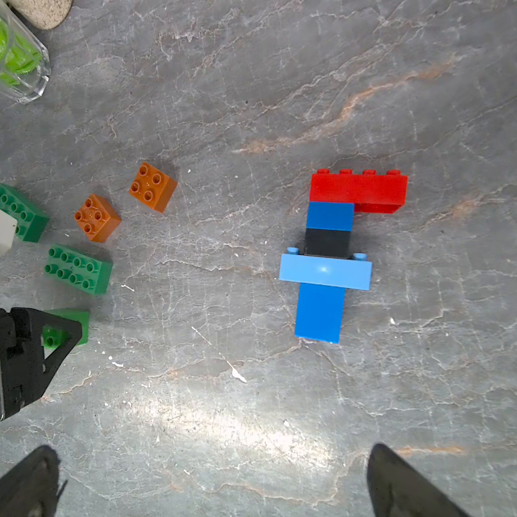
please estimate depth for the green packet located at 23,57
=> 321 millimeters
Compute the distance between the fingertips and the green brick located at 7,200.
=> 350 millimeters
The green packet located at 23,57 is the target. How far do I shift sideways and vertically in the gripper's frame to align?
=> 197 millimeters left, then 135 millimeters up
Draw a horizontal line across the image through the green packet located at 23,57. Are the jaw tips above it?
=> no
